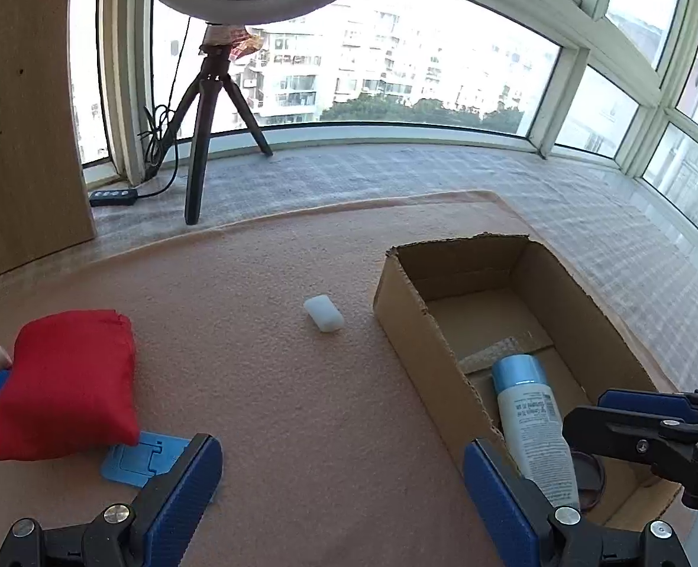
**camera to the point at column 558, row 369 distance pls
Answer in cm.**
28.0 centimeters

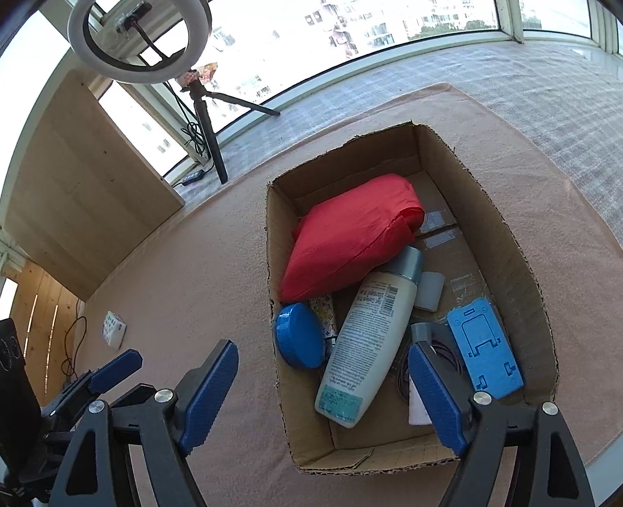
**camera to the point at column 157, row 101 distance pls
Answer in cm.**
38.3 centimeters

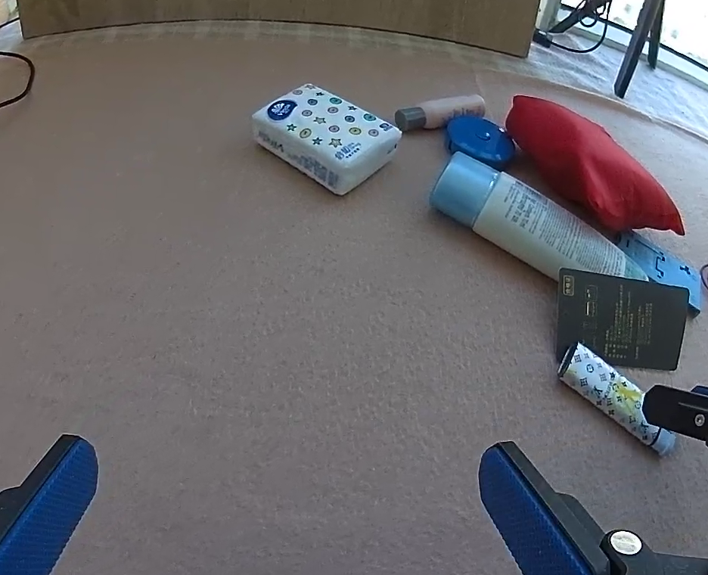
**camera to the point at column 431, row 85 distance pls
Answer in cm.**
35.0 centimeters

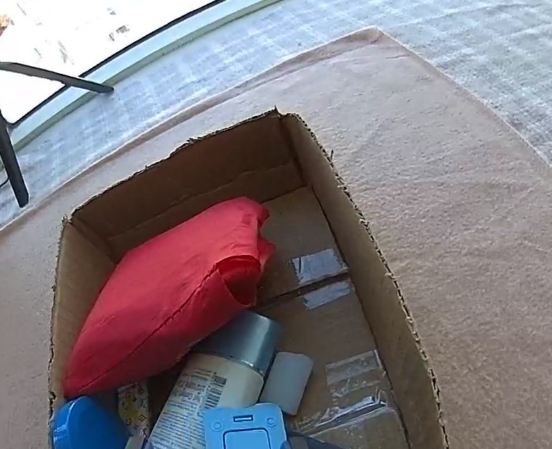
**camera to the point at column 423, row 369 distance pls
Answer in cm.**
14.2 centimeters

